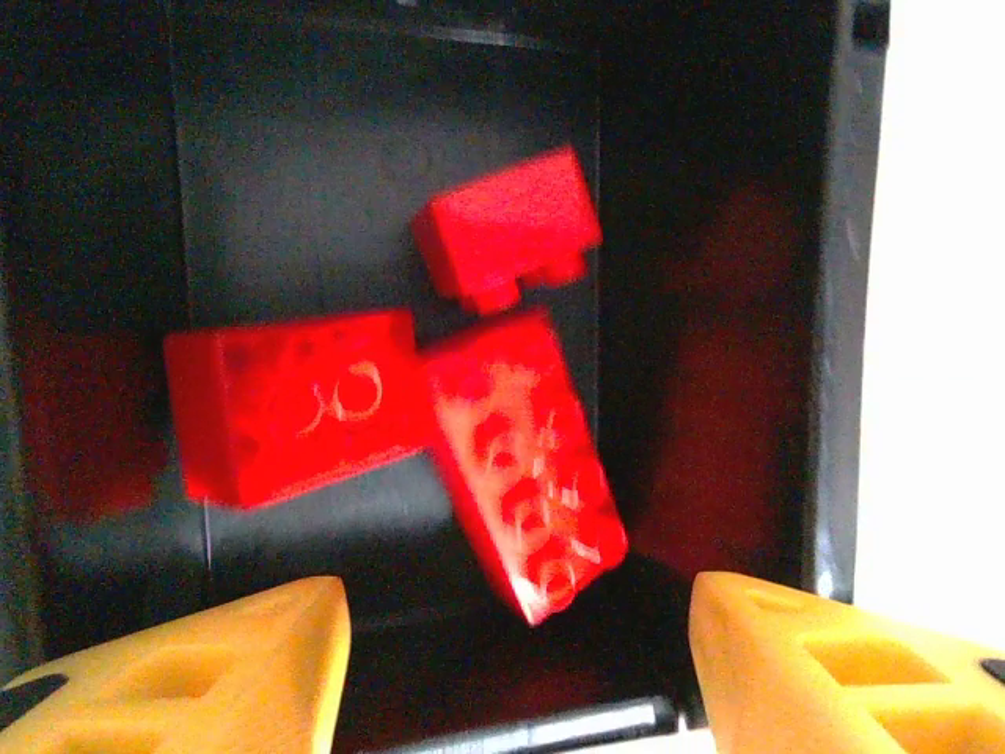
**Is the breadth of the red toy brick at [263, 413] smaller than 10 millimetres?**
nope

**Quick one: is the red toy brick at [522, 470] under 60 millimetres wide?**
yep

